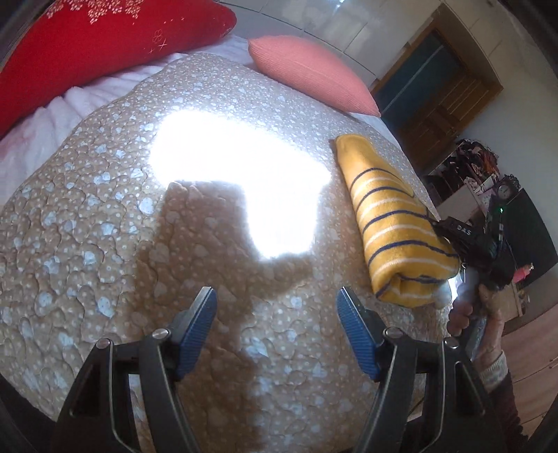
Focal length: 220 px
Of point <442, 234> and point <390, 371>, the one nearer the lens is point <390, 371>.
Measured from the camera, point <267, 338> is one hundred fifty-one millimetres away.
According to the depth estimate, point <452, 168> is one thousand six hundred thirty-seven millimetres from the camera.
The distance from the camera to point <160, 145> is one hundred ninety-nine millimetres.
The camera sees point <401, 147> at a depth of two thousand five hundred twenty-two millimetres.
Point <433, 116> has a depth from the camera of two thousand fourteen millimetres.
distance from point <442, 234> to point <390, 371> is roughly two hundred forty-five millimetres
